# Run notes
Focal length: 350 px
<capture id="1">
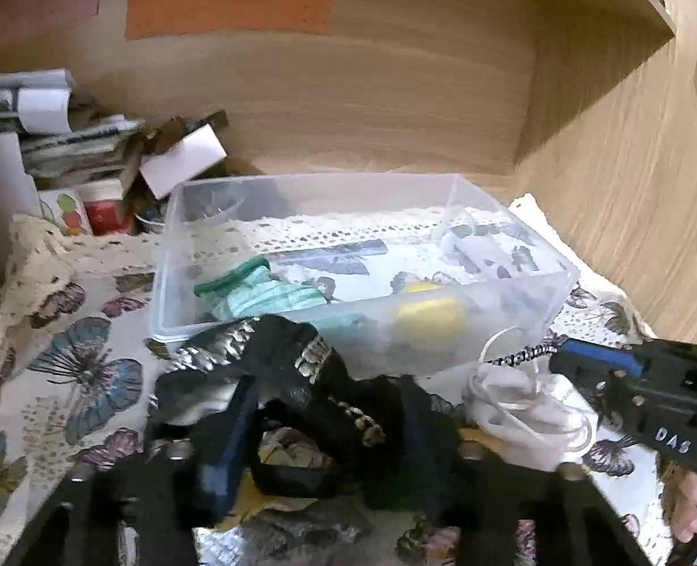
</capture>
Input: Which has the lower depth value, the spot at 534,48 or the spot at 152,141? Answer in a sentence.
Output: The spot at 152,141 sits closer.
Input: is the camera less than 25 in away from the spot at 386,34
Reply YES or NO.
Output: YES
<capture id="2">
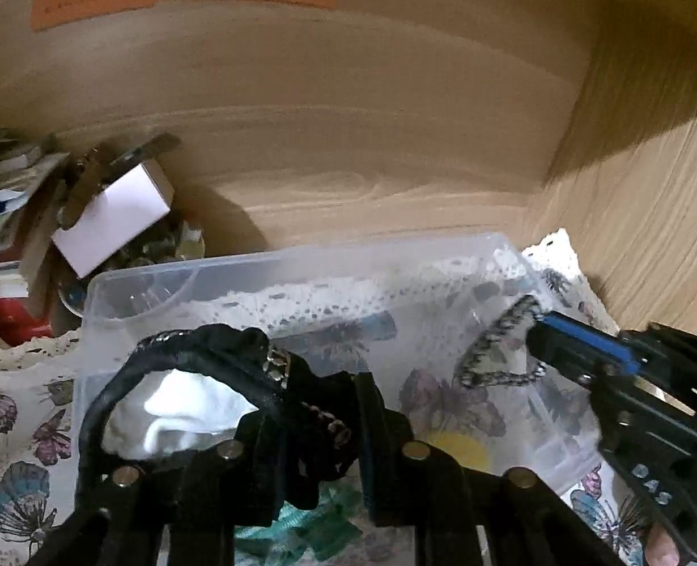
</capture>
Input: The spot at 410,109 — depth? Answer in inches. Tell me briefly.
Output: 10.6 in.
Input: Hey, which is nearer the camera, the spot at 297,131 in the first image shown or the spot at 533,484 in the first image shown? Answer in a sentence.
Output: It looks like the spot at 533,484 in the first image shown is nearer.
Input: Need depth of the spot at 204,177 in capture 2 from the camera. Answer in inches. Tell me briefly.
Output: Close to 9.5 in.
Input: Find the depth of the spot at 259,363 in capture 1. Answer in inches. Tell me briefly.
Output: Looks like 4.5 in.
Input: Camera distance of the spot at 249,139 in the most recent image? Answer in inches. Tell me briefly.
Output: Depth: 9.4 in.
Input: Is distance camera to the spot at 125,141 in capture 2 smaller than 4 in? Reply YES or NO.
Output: NO
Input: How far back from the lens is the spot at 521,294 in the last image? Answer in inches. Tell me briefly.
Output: About 8.5 in.
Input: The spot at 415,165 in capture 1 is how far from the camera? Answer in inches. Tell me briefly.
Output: Roughly 17.3 in from the viewpoint.
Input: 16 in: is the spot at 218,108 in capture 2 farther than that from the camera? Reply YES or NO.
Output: NO
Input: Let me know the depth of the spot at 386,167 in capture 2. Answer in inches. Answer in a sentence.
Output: The camera is 12.1 in from the spot at 386,167 in capture 2.
